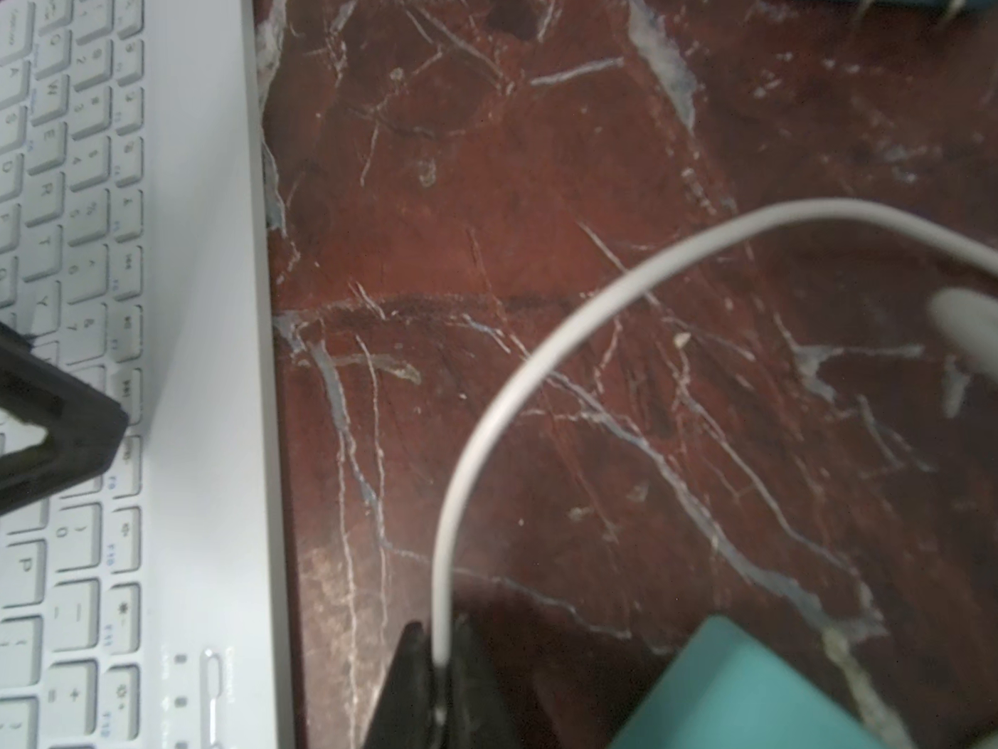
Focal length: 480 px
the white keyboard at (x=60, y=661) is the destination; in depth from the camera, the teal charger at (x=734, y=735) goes farther
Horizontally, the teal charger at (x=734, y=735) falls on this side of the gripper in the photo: right
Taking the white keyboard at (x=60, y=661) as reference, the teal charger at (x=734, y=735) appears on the right side in the photo.
